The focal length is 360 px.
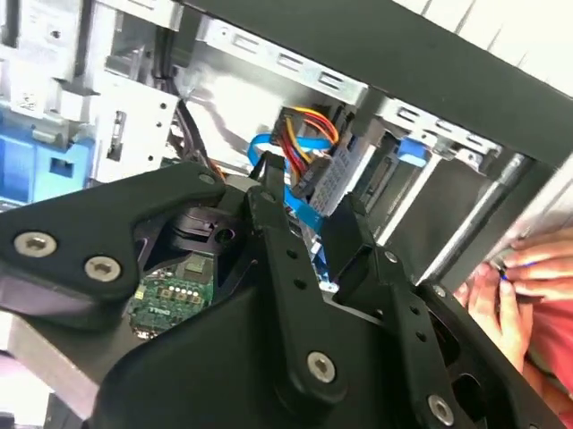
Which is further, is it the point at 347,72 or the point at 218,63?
the point at 218,63

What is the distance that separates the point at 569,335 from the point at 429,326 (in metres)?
0.714

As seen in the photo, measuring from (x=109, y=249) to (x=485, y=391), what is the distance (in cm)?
9.4

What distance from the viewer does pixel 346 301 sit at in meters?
0.114

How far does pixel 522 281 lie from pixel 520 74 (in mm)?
353

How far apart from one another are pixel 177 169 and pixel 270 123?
264mm

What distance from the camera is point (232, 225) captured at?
0.356ft

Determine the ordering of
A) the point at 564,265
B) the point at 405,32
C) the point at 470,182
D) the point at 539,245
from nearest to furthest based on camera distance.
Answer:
the point at 405,32, the point at 470,182, the point at 564,265, the point at 539,245

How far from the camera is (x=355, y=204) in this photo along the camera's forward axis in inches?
5.76

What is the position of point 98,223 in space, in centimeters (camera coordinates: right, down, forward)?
(-3.9, 0.2, 7.4)

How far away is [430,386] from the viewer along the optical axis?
70mm

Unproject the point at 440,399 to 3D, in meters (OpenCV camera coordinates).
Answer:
(0.030, 0.036, 0.068)

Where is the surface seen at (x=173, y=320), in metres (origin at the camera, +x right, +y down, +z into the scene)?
(-0.145, 0.140, 0.461)

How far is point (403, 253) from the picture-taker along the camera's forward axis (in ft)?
1.042

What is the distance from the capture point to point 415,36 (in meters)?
0.167

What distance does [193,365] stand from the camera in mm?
60

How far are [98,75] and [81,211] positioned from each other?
4.96 inches

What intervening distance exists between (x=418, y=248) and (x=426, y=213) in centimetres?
3.1

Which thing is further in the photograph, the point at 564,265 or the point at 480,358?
the point at 564,265

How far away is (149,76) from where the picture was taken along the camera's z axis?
0.656 feet

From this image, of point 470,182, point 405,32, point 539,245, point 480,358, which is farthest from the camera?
point 539,245

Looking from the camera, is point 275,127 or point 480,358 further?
point 275,127

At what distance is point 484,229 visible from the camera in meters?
0.228
